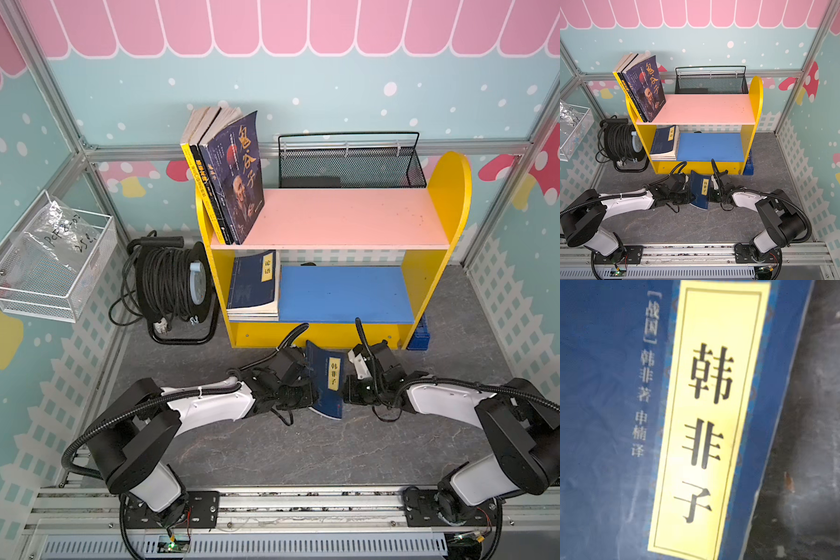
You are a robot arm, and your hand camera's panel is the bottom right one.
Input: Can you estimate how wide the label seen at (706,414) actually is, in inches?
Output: about 1.1 inches
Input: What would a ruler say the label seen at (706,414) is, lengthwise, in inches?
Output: about 3.6 inches
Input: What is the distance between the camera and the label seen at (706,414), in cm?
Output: about 8.5 centimeters
